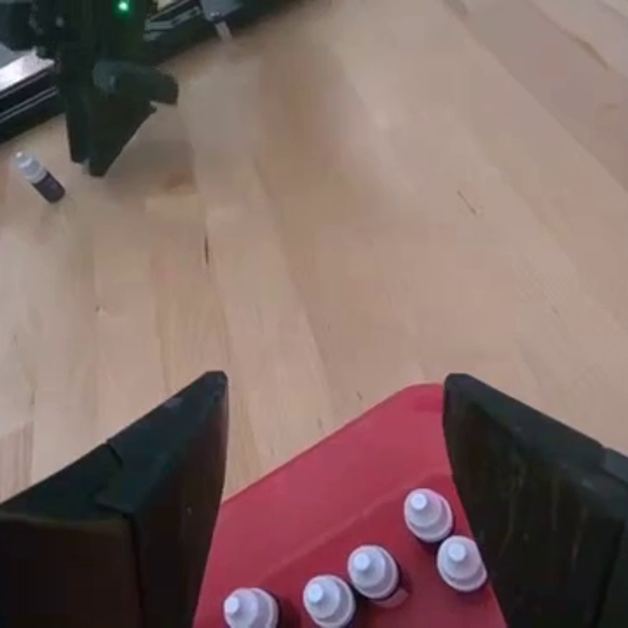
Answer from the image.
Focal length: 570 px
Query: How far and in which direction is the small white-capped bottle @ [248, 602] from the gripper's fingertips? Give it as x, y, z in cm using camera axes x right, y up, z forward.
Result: (-2.5, -9.0, 10.2)
